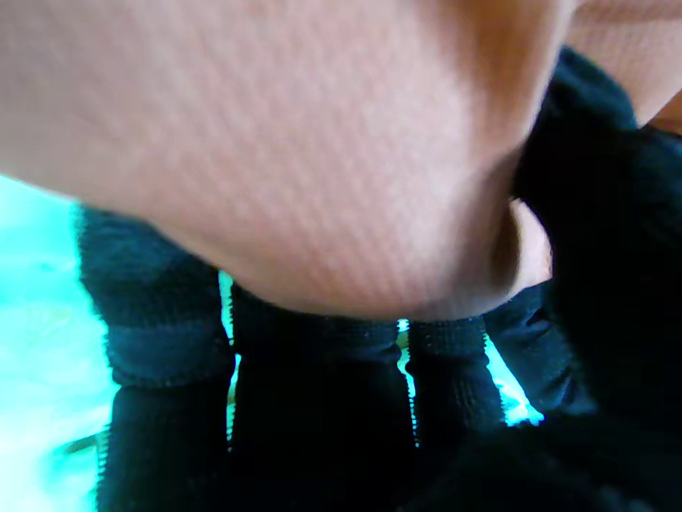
camera to the spot at pixel (168, 480) distance pls
Measure in cm. Number only. 8
Looking at this photo, what's the depth of the spot at pixel (302, 129) in cm? Number only. 6
What's the depth of the spot at pixel (603, 381) in this frame in cm? Number only. 6
In three-dimensional space, how far apart are the spot at pixel (347, 84) and the spot at pixel (185, 414) in cm? Number only. 8
how far between the spot at pixel (45, 456) and the spot at pixel (168, 480)
Measure in cm. Number only. 12
I'd like to know how much farther the spot at pixel (45, 456) is than the spot at pixel (347, 84) from where the camera is. Measure in cm. Number only. 9
